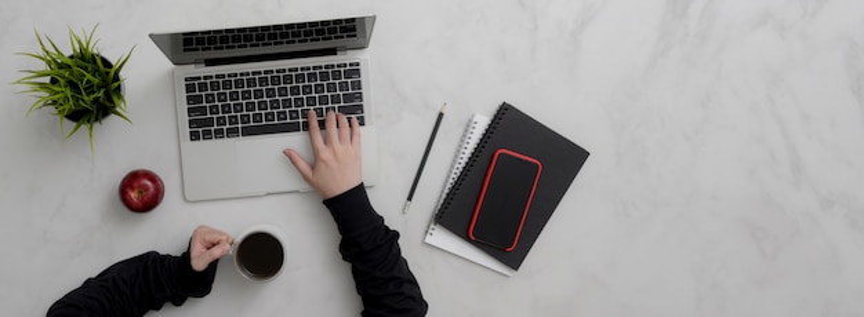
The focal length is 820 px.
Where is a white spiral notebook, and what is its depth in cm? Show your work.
Location: (449, 236)
Endpoints: (463, 257), (474, 115)
Size in pixels = √((474 - 463)² + (257 - 115)²) = 142 px
True size ≈ 22.3 cm
Distance = focal length × true size / size in pixels = 820 × 22.3 / 142 = 128.8 cm
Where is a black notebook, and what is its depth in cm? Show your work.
Location: (544, 189)
Endpoints: (469, 241), (548, 128)
Size in pixels = √((548 - 469)² + (241 - 128)²) = 138 px
True size ≈ 21.6 cm
Distance = focal length × true size / size in pixels = 820 × 21.6 / 138 = 128.3 cm
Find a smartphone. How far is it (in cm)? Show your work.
Location: (504, 199)
Endpoints: (489, 244), (521, 153)
Size in pixels = √((521 - 489)² + (244 - 153)²) = 96 px
True size ≈ 15.0 cm
Distance = focal length × true size / size in pixels = 820 × 15.0 / 96 = 128.1 cm
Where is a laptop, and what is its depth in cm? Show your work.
Location: (267, 101)
Endpoints: (181, 139), (366, 54)
Size in pixels = √((366 - 181)² + (139 - 54)²) = 204 px
True size ≈ 30.9 cm
Distance = focal length × true size / size in pixels = 820 × 30.9 / 204 = 124.2 cm
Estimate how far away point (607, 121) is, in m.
1.302
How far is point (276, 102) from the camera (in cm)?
124.0
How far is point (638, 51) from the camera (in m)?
1.302
